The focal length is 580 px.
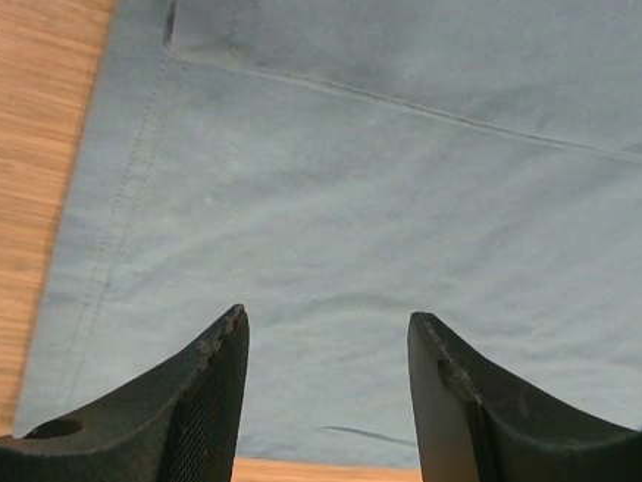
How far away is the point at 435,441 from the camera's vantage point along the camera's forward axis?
108mm

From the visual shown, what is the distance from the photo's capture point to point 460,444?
0.088m

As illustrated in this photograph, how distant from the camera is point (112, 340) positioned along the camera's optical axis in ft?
0.840

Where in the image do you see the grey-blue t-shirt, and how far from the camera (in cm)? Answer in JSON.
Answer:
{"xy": [462, 187], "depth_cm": 22.3}

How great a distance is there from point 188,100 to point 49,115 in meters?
0.043

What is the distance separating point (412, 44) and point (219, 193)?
0.278 feet

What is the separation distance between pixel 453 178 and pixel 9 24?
0.502 ft

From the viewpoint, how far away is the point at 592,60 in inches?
7.59

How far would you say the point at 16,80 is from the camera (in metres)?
0.175

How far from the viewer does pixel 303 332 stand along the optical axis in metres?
0.271

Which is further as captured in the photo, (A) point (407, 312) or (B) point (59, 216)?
(A) point (407, 312)

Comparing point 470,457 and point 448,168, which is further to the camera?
point 448,168

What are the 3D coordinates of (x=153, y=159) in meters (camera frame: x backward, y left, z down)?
(-0.199, 0.057, -0.028)

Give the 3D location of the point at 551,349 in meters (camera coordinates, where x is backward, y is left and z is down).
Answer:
(-0.308, -0.126, 0.059)

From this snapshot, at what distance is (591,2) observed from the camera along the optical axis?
17.8 centimetres

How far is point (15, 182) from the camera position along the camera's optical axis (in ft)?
0.650

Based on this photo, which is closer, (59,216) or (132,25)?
(132,25)

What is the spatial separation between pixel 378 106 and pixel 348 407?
0.186 meters
